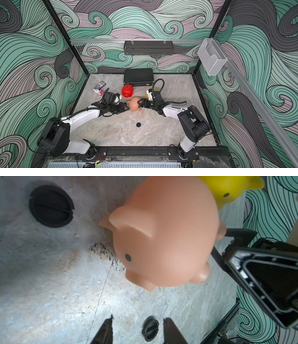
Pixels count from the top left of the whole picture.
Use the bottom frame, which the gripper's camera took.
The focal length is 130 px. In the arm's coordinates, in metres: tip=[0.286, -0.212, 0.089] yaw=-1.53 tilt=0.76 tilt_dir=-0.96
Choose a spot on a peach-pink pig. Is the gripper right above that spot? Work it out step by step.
Peach-pink pig: pixel (166, 229)
Spot straight below the gripper: (97, 289)
Offset right in the image ≈ 0.020 m
Offset up in the image ≈ 0.065 m
Image right, in the arm's axes = (cos(yaw), sin(yaw)) = (cos(-1.53), sin(-1.53)) = (0.041, -0.999)
Image up, in the arm's axes = (-sin(yaw), cos(yaw)) = (0.999, 0.041)
Move = offset right × image right + offset up × image up = 0.020 × (0.041, -0.999) + 0.065 × (0.999, 0.041) = (0.066, -0.017) m
Goal = tip + move = (0.286, -0.212) + (0.066, -0.017) = (0.352, -0.229) m
Distance to move = √(0.066² + (-0.017)²) = 0.068 m
Lined up (within 0.02 m)? 0.068 ≥ 0.02, so no
